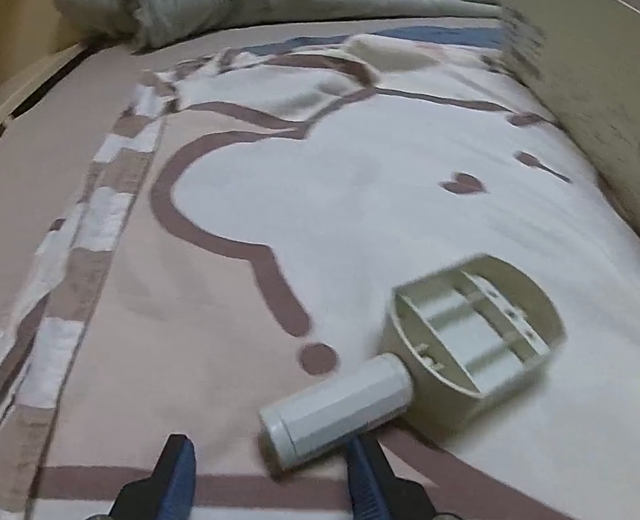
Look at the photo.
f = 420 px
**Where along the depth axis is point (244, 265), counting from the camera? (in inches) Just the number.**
6.6

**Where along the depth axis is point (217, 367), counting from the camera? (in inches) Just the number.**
5.2

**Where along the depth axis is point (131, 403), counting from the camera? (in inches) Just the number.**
4.7

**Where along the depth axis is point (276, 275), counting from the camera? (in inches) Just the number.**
6.4

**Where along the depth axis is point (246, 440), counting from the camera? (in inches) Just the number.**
4.4

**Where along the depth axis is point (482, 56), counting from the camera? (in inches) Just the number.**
13.5

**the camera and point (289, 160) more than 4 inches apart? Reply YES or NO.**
YES

